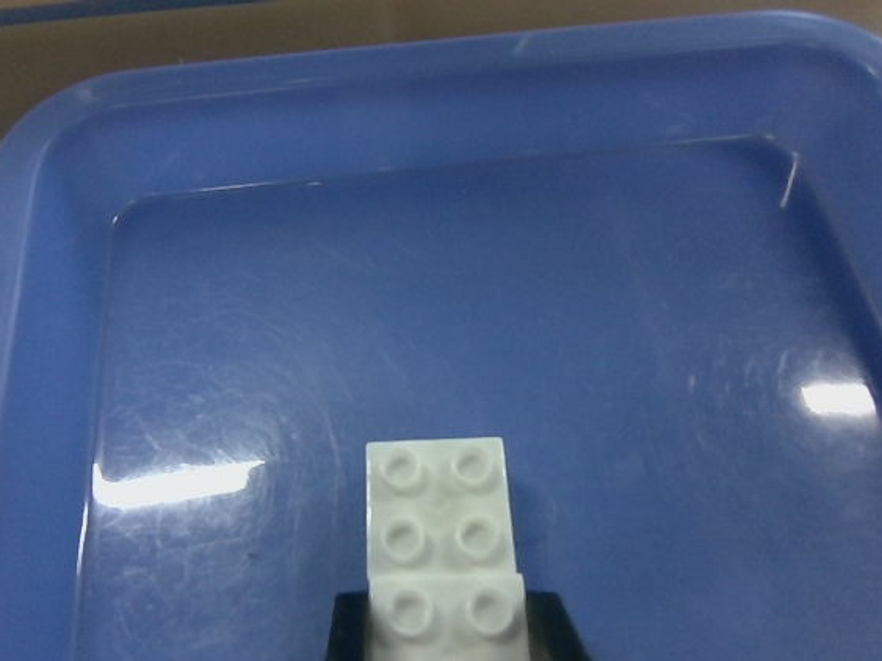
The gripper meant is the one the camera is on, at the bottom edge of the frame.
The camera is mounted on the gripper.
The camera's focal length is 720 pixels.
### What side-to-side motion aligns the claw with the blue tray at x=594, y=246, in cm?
Should be 4.7 centimetres right.

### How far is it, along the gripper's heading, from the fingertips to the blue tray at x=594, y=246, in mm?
Roughly 64 millimetres ahead of the tips.

